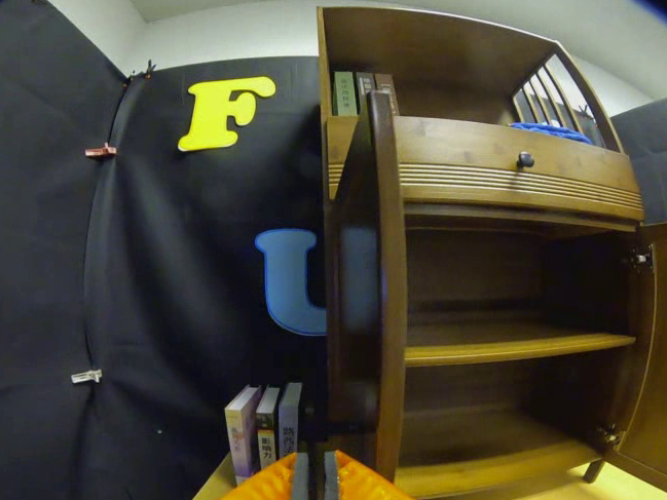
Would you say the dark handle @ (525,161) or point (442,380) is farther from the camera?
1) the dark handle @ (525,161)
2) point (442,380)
2
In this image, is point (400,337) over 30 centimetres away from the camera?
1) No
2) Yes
1
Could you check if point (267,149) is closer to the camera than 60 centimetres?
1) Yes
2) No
2
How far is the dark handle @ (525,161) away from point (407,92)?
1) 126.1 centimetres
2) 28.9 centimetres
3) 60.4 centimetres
3
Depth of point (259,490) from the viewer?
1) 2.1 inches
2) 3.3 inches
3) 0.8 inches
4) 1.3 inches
2
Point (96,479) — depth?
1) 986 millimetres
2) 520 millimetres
2
